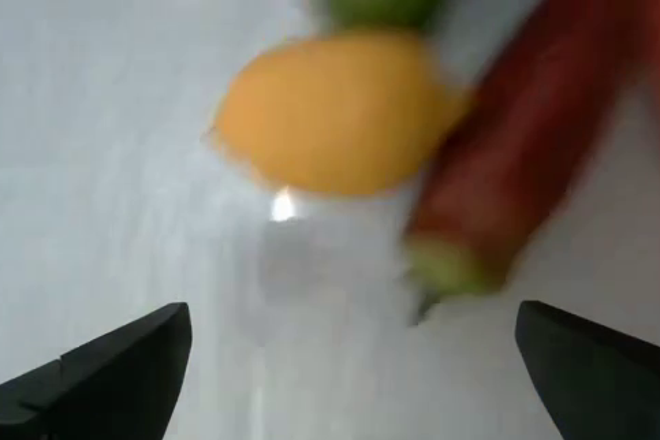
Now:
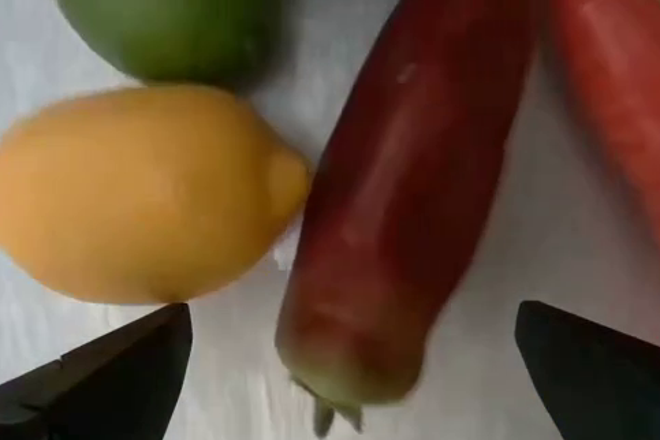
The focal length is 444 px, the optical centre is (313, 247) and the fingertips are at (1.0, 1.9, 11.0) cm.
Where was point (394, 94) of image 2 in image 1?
[532, 67]
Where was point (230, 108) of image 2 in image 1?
[413, 51]
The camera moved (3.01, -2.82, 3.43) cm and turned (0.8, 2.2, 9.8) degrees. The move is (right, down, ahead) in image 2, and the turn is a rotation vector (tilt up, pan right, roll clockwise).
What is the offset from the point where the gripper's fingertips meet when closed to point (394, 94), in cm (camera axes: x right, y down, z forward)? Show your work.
Same point in image 1: (532, 67)
Lens distortion: small
Without the rotation = (532, 67) rotated by (-0.8, -2.2, -9.8) degrees = (478, 45)
Shift in x = 478 - 394 = 84 px
Pixels from centre = 478 - 313 = 165 px
Depth = (focal length * move right - pixels from centre * move ahead) / shift = (444 * 3.01 - 165 * 3.43) / 84 = (1336.44 - 565.95) / 84 = 770.49 / 84 = 9.2 cm
Right of the camera = (x - centre x) * depth / focal length = (394 - 313) * 9.2 / 444 = 1.7 cm
Down from the camera = (y - centre y) * depth / focal length = (94 - 247) * 9.2 / 444 = -3.2 cm
Offset = (right, down, depth) - fingertips = (1.7, -3.2, 9.2) - (1.0, 1.9, 11.0) = (0.7, -5.1, -1.8) cm
If I closed now, would that point be between the fingertips? no
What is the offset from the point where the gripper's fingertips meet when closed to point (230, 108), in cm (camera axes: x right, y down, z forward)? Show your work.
Same point in image 1: (413, 51)
Lens distortion: small
Without the rotation = (413, 51) rotated by (-0.8, -2.2, -9.8) degrees = (361, 47)
Shift in x = 361 - 230 = 131 px
Pixels from centre = 361 - 313 = 48 px
Depth = (focal length * move right - pixels from centre * move ahead) / shift = (444 * 3.01 - 48 * 3.43) / 131 = (1336.44 - 164.64) / 131 = 1171.8 / 131 = 8.9 cm
Right of the camera = (x - centre x) * depth / focal length = (230 - 313) * 8.9 / 444 = -1.7 cm
Down from the camera = (y - centre y) * depth / focal length = (108 - 247) * 8.9 / 444 = -2.8 cm
Offset = (right, down, depth) - fingertips = (-1.7, -2.8, 8.9) - (1.0, 1.9, 11.0) = (-2.7, -4.7, -2.1) cm
If I closed now, would that point be between the fingertips? no
